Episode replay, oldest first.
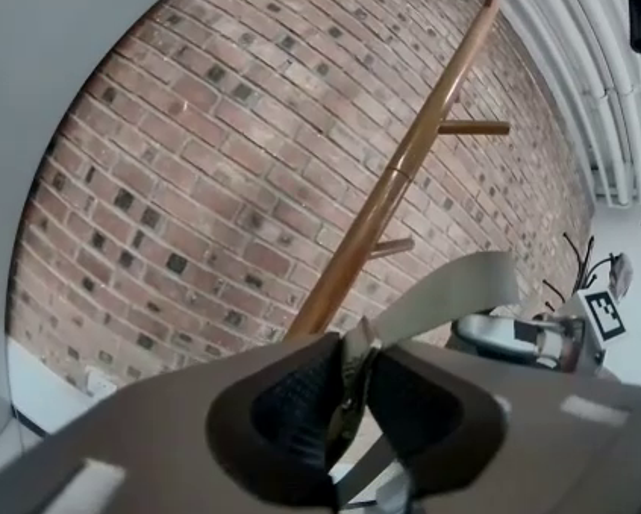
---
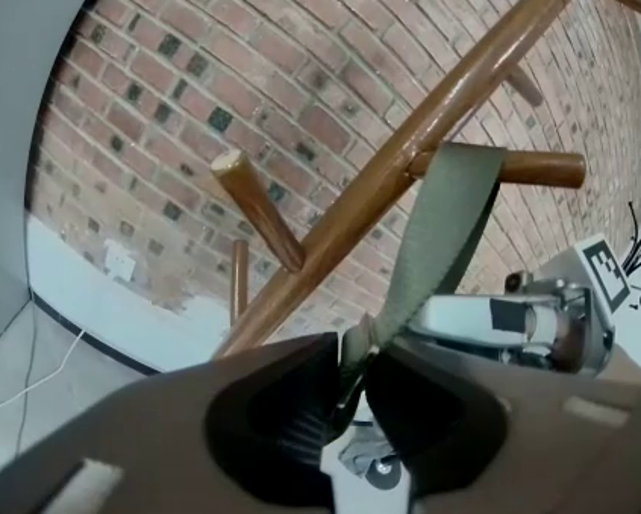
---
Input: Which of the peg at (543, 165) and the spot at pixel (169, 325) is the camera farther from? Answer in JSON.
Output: {"answer": "spot at pixel (169, 325)"}
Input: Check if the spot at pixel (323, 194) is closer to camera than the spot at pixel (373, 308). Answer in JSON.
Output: {"answer": true}
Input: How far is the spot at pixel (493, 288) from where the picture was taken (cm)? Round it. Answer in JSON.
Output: {"answer_cm": 73}
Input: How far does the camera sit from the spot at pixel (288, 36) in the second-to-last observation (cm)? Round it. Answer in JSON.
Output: {"answer_cm": 42}
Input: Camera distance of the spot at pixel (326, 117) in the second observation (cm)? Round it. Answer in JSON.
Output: {"answer_cm": 40}
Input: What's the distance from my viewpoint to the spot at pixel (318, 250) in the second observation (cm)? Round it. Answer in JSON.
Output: {"answer_cm": 16}
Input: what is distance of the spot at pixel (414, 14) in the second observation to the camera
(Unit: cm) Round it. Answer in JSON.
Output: {"answer_cm": 28}
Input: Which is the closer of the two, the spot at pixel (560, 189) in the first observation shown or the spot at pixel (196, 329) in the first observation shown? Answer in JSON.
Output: {"answer": "spot at pixel (196, 329) in the first observation shown"}
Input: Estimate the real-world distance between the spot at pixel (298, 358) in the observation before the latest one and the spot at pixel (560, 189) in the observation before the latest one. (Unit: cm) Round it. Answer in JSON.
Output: {"answer_cm": 160}
